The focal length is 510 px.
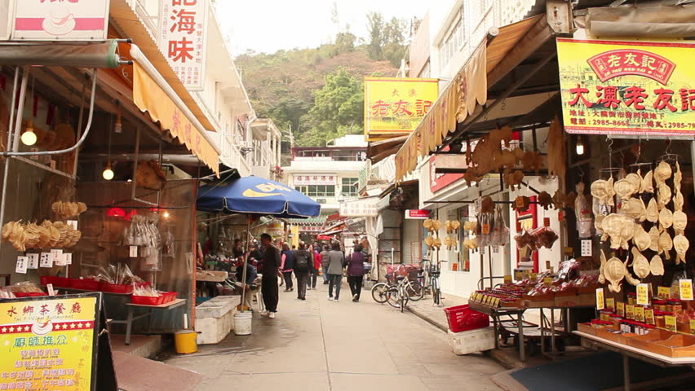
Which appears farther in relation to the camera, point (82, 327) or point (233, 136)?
point (233, 136)

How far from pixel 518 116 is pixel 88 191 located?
23.6 feet

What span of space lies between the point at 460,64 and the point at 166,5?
32.3ft

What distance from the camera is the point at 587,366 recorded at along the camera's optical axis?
245 inches

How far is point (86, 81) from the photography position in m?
5.62

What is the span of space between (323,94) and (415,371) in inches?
2464

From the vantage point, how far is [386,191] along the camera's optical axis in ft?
77.5

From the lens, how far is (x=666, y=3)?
4.77 meters

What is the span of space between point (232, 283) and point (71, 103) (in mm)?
7100

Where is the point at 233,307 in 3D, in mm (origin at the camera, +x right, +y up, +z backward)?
(-2312, -2279, -10438)

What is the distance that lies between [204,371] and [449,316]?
3901mm

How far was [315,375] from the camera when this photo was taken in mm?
6926

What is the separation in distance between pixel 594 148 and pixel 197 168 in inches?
261

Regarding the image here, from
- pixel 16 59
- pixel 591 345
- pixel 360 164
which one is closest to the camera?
pixel 16 59

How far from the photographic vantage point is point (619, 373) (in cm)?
584

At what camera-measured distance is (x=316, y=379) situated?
22.0ft

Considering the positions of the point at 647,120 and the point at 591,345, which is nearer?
the point at 647,120

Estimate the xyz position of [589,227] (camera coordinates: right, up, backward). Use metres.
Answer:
(3.23, -0.43, -6.87)

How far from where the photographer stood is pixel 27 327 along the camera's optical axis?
418 cm

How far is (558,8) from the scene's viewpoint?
4508 mm

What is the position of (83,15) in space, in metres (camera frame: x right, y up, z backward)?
(-2.06, 1.40, -4.01)

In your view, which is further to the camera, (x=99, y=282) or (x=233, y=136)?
(x=233, y=136)

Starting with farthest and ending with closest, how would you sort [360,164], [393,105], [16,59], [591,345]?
[360,164]
[393,105]
[591,345]
[16,59]
